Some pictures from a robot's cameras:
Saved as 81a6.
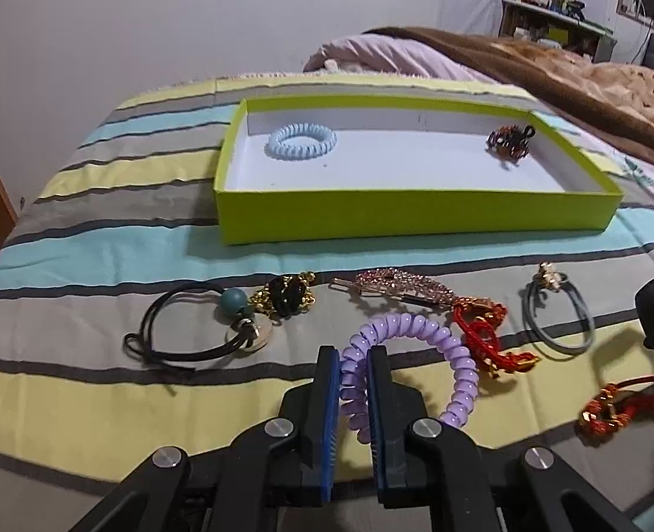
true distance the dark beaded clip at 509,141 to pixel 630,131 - 21.6 inches
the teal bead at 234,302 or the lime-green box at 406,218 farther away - The lime-green box
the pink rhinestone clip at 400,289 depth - 7.0 inches
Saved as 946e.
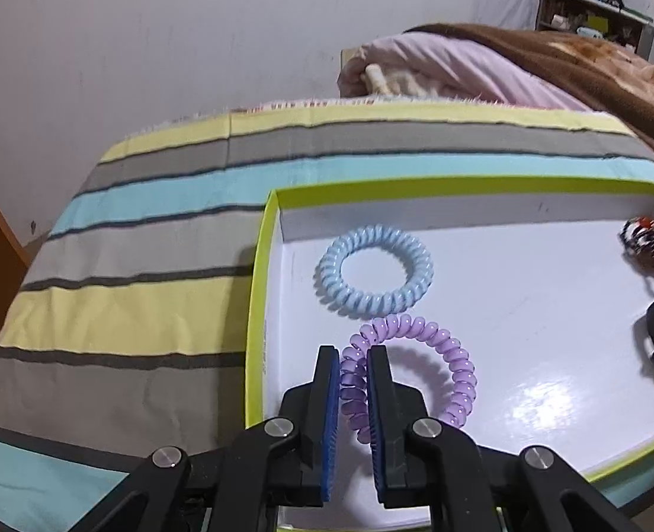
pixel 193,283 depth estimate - 7.2 inches
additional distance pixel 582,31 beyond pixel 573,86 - 38.8 inches
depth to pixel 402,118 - 11.7 inches
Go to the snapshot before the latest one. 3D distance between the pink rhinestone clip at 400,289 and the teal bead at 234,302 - 3.2 inches
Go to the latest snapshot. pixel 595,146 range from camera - 10.6 inches
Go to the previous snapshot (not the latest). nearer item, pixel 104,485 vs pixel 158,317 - Pixel 104,485
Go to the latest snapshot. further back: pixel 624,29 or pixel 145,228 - Pixel 624,29
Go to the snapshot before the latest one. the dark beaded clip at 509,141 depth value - 10.9 inches
